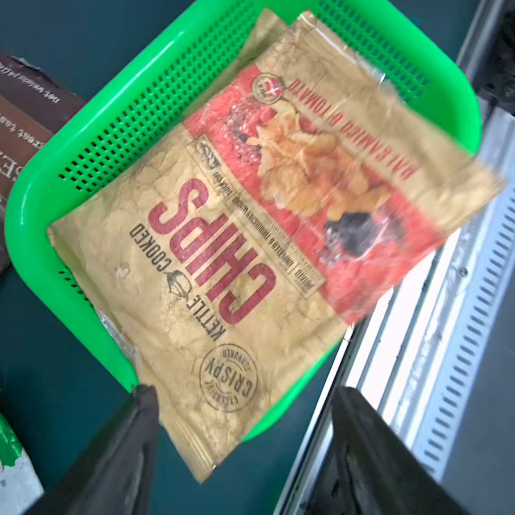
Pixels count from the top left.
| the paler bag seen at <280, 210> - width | 0.282 metres. |
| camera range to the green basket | 0.273 metres. |
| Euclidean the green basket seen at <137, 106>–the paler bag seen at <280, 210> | 0.151 metres. |
